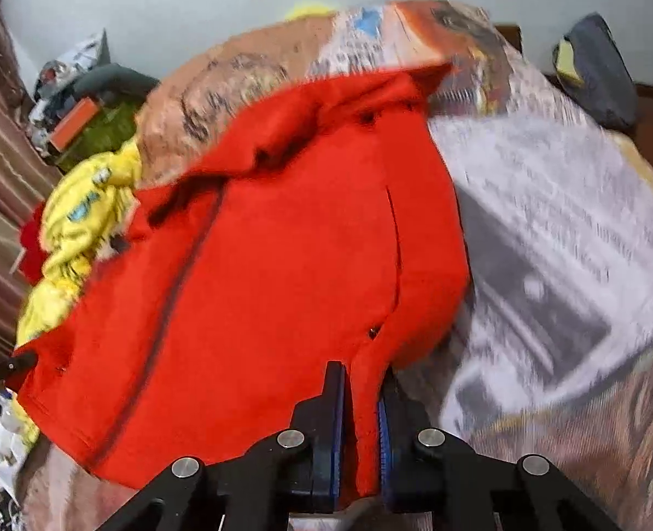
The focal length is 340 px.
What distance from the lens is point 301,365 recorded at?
16.9 cm

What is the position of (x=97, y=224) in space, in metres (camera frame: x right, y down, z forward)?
(-0.413, -0.081, 0.503)

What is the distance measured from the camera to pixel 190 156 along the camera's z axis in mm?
589

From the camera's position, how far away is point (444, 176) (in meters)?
0.219

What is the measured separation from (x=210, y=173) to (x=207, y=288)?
0.145 m

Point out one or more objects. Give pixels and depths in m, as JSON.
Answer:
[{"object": "blanket", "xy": [582, 311], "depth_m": 0.137}, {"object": "dark bag", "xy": [599, 70], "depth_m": 0.763}]

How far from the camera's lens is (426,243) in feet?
0.608

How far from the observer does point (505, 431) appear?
123mm

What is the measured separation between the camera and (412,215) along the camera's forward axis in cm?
20.1

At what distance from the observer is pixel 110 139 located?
1290 millimetres

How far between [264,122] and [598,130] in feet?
1.091

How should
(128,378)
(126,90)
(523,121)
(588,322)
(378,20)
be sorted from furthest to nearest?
(126,90)
(378,20)
(523,121)
(128,378)
(588,322)

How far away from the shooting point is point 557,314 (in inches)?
5.64

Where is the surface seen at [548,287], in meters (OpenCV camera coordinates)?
(0.119, 0.010, 0.154)

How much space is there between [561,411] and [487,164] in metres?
0.186

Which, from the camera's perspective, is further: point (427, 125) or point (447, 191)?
point (427, 125)

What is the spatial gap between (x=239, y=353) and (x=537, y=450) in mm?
166

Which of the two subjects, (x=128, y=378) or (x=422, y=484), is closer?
(x=422, y=484)
